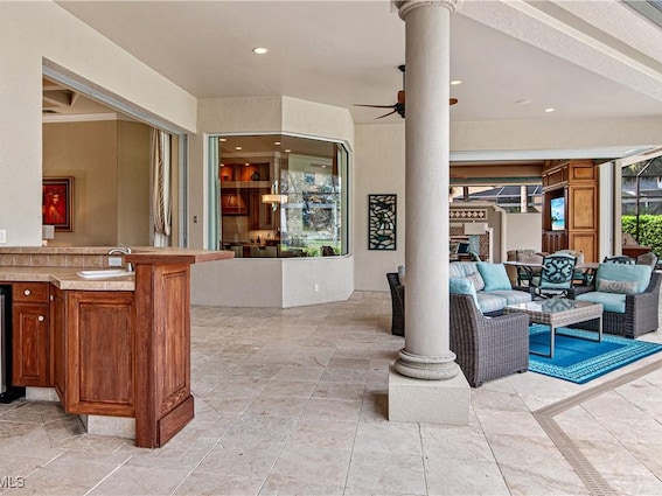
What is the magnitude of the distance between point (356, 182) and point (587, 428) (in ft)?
21.9

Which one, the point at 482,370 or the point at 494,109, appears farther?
the point at 494,109

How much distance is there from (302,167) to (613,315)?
4.87 m

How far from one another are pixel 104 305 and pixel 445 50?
104 inches

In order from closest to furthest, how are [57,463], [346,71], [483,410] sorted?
[57,463] → [483,410] → [346,71]

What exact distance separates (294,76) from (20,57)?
11.0 ft

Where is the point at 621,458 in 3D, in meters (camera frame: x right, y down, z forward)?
(1.59, 1.15, 2.49)

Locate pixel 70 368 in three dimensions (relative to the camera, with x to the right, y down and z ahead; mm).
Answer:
(-1528, 705, 2562)

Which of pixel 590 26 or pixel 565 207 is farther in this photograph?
pixel 565 207

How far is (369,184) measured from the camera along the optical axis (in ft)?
29.3

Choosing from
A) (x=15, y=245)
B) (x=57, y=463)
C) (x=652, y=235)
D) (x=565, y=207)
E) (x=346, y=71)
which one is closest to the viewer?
(x=57, y=463)

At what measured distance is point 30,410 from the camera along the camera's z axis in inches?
117

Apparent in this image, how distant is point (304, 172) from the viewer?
24.5ft

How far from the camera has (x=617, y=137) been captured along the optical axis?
8.59m

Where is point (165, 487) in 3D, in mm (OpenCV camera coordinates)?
(-793, 1143, 2100)

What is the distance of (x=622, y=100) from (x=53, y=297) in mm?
8484

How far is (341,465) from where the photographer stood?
2.35m

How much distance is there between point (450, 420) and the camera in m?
2.85

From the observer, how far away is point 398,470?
2295 mm

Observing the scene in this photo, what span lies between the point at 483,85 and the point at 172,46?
442 cm

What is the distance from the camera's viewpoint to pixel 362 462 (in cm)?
237

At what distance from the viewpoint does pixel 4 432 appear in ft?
8.63

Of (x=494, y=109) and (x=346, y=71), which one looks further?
(x=494, y=109)
